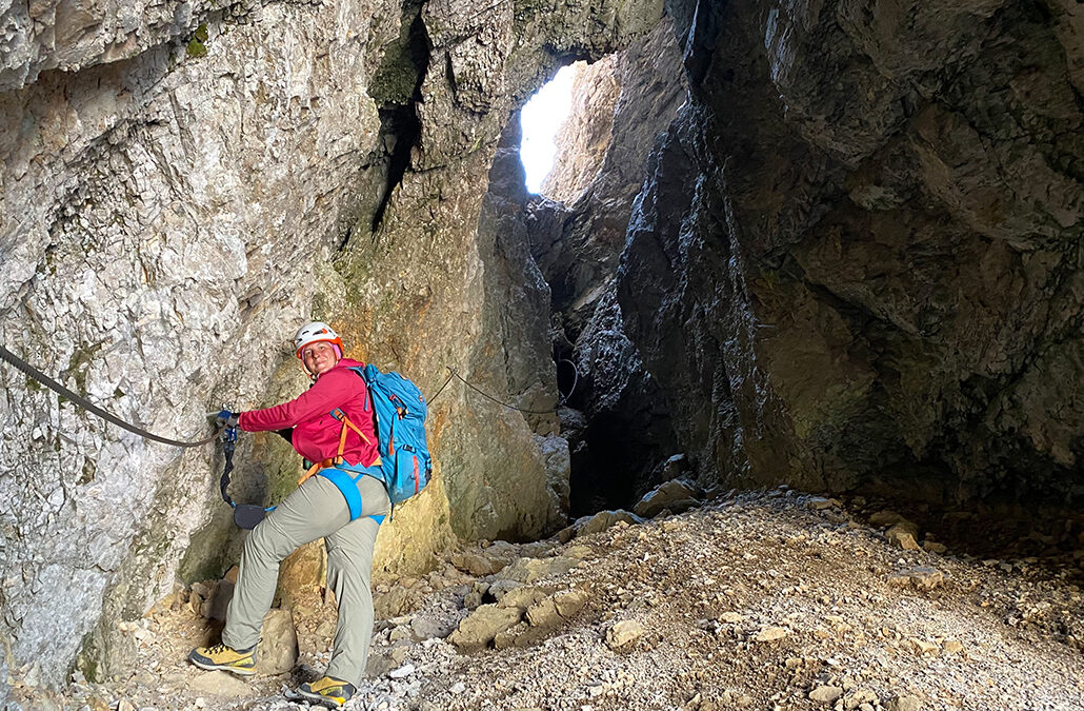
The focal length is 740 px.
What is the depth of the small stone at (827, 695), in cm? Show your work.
Edges: (808, 694), (842, 694)
Real span ≈ 17.5 cm
Span in pixels = 842 - 808 = 34 px
Depth = focal length × real span / span in pixels = 740 × 17.5 / 34 = 380.9 cm
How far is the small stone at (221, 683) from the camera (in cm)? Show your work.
Edges: (190, 681), (253, 692)
Real span ≈ 38.7 cm
Span in pixels = √((253 - 190)² + (692 - 681)²) = 64 px
Depth = focal length × real span / span in pixels = 740 × 38.7 / 64 = 447.5 cm
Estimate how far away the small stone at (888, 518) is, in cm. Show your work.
Edges: (868, 522), (904, 518)
Real span ≈ 34.3 cm
Span in pixels = √((904 - 868)² + (522 - 518)²) = 36 px
Depth = focal length × real span / span in pixels = 740 × 34.3 / 36 = 705.1 cm
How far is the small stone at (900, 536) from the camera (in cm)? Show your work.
Edges: (885, 535), (916, 535)
Real span ≈ 27.6 cm
Span in pixels = 916 - 885 = 31 px
Depth = focal length × real span / span in pixels = 740 × 27.6 / 31 = 658.8 cm
